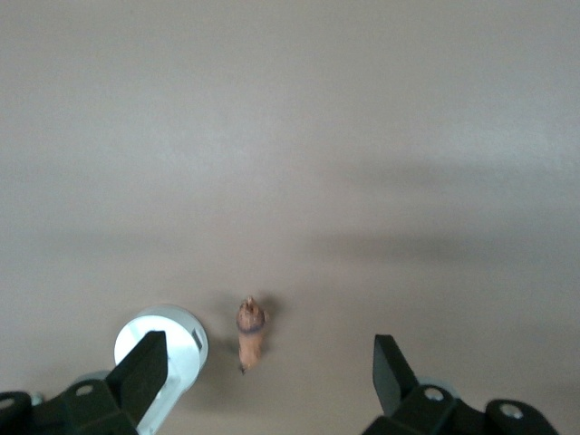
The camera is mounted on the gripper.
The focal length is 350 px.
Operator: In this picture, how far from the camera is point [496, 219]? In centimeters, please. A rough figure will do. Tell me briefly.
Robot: From the lens, point [496, 219] is about 44 centimeters away.
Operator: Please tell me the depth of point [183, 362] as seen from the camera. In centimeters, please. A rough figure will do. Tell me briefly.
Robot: The distance between the lens and point [183, 362] is 46 centimeters.
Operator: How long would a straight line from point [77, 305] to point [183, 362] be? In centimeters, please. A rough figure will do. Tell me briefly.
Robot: The distance separating point [77, 305] and point [183, 362] is roughly 18 centimeters.
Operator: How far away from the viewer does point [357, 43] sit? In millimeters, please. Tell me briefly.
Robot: From the lens, point [357, 43] is about 413 millimeters away.
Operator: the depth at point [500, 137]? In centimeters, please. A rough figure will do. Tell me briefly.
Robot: Point [500, 137] sits 42 centimeters from the camera.
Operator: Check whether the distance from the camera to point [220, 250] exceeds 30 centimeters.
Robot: Yes
